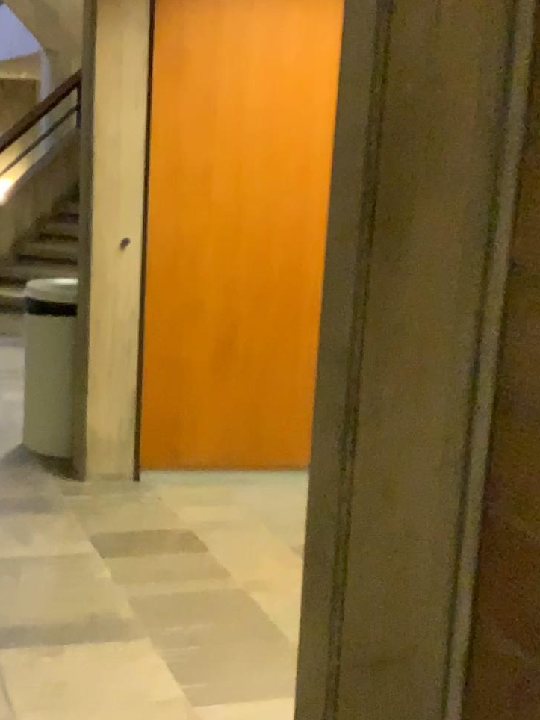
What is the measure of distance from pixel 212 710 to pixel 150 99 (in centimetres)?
247

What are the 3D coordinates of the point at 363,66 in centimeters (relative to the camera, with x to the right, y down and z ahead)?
(17, -54, 223)

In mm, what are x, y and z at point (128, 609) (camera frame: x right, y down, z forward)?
(-421, 740, 3514)

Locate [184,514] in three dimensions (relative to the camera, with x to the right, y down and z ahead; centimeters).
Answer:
(-32, 57, 437)

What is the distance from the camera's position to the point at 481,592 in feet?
8.41

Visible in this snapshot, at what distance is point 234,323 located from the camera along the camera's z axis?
4.82 metres

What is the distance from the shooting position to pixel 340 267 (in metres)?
2.33

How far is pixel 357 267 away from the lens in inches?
91.5

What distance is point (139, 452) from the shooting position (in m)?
4.79

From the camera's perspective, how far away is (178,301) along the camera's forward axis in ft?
15.5

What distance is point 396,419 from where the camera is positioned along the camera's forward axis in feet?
7.88

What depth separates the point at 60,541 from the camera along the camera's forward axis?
13.1ft

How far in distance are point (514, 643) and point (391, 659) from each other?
0.85 ft

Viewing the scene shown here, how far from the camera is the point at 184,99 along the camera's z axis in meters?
4.58
